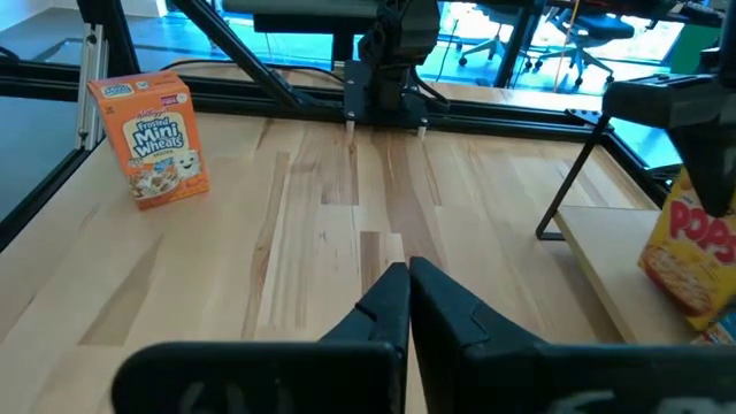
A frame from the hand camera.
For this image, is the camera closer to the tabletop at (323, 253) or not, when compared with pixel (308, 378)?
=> no
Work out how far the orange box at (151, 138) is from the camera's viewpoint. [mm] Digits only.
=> 341
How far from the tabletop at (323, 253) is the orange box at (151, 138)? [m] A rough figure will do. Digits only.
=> 0.19
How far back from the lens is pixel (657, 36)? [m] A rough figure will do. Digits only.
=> 3.13
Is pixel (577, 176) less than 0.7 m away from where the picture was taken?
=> yes
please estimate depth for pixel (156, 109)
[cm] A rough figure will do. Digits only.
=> 33
